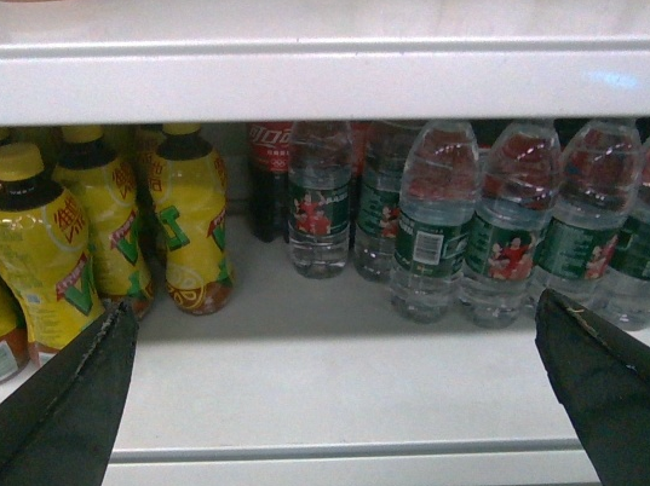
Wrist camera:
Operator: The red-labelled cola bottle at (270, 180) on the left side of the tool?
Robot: Yes.
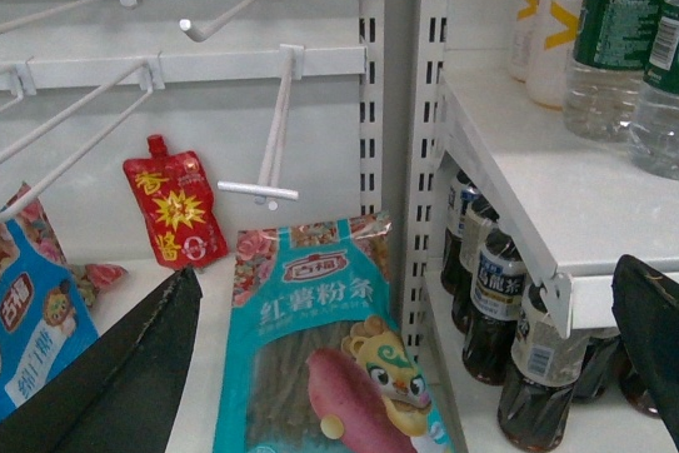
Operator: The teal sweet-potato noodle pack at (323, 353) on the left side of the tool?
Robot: Yes.
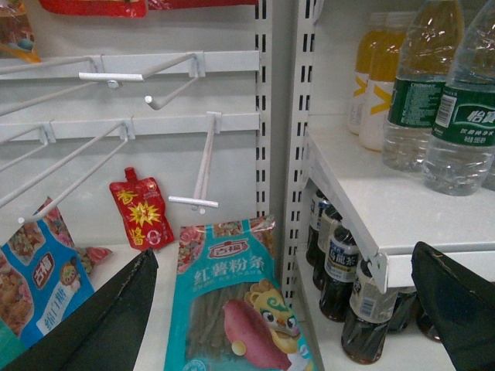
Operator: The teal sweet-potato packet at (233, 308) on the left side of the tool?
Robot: Yes.
